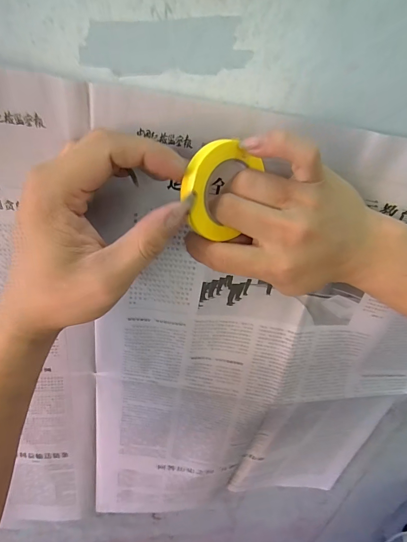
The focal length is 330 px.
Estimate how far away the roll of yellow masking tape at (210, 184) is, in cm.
20.9
